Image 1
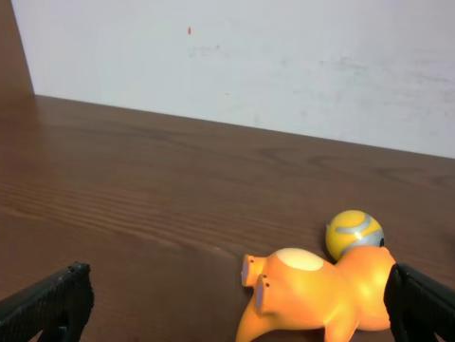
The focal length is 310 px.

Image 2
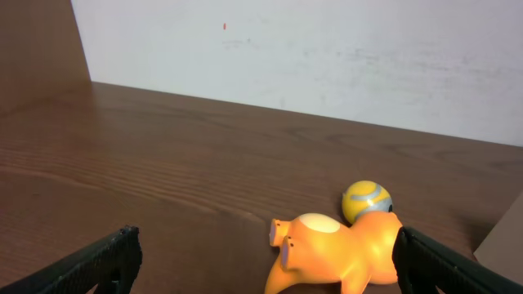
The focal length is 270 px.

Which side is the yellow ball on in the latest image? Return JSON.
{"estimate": "right"}
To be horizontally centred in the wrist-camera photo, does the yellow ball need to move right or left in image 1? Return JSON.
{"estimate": "left"}
